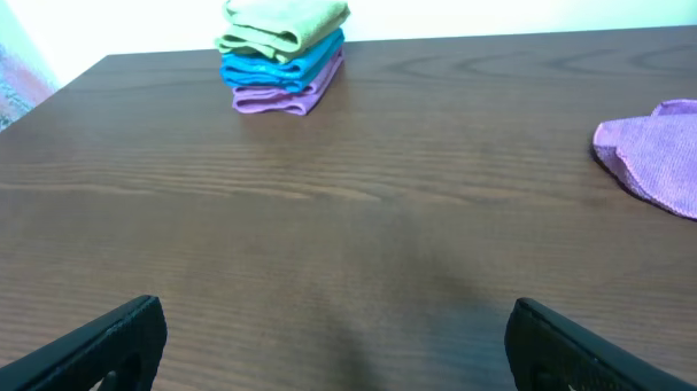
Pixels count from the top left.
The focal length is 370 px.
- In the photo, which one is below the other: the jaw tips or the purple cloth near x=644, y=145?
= the jaw tips
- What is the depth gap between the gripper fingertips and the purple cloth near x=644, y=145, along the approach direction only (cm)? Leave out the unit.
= 22.1
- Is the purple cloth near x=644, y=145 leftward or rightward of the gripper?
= right
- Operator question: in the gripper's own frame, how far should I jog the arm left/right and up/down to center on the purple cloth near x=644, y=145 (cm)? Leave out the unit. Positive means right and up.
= (26.1, -3.3)
